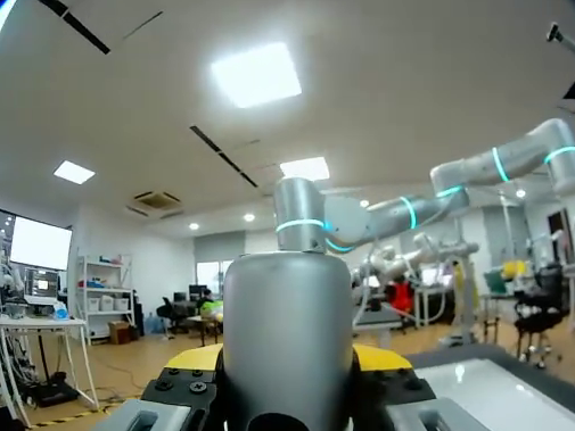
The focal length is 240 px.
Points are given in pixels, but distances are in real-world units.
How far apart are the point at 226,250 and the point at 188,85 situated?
13.518 feet

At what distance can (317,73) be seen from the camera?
179.9 cm

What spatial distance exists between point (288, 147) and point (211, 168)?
1114mm

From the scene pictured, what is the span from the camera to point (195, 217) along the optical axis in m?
4.743

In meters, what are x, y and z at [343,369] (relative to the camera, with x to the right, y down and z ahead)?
(0.019, 0.053, 0.070)

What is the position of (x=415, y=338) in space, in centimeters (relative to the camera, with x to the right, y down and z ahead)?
(188.4, 175.7, 284.3)

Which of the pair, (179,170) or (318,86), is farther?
(179,170)

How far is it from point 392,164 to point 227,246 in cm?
389.7

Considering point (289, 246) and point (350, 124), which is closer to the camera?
point (289, 246)

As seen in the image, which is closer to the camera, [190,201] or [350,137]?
[350,137]

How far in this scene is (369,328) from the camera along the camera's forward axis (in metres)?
1.290

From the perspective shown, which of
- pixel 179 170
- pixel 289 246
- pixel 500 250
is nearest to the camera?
pixel 289 246

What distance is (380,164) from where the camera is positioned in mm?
3271

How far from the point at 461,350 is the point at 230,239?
5269 mm

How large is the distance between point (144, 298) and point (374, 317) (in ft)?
15.513

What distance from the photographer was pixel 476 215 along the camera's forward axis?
13.050 feet

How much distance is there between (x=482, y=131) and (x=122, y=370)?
5302 mm

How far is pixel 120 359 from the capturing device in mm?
2205

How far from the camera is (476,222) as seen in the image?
3.946 metres

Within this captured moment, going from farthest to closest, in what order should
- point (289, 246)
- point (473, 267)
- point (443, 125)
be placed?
point (443, 125) > point (473, 267) > point (289, 246)

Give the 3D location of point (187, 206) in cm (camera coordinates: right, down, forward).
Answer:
(-191.0, -20.9, 434.2)

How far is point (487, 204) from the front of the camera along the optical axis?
152.39 inches

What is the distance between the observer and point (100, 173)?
272.4cm
